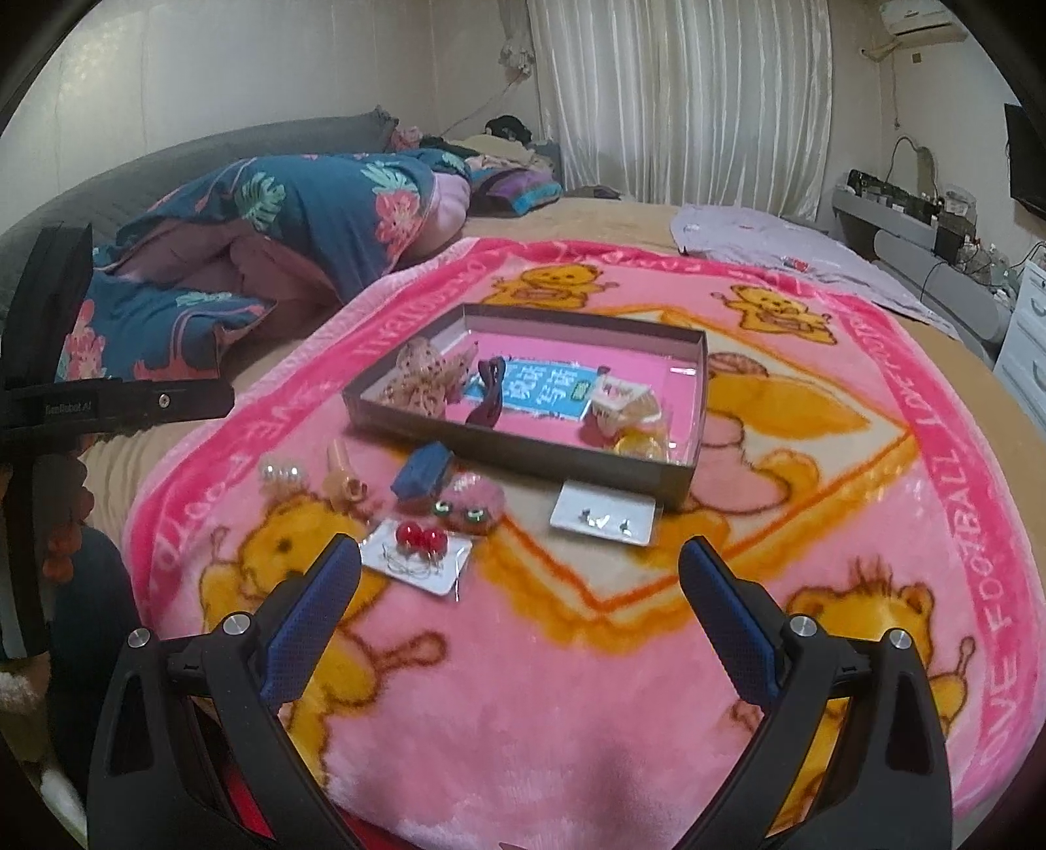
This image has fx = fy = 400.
- Were the red earring card located at (419, 553) and the stud earring card located at (605, 517) swapped, would the camera then see the stud earring card located at (605, 517) to the left or right of the red earring card located at (419, 553)?
= left
- Imagine showing someone this image flipped left-to-right; which object would they see farther right, the stud earring card located at (605, 517) or the red earring card located at (419, 553)?
= the red earring card
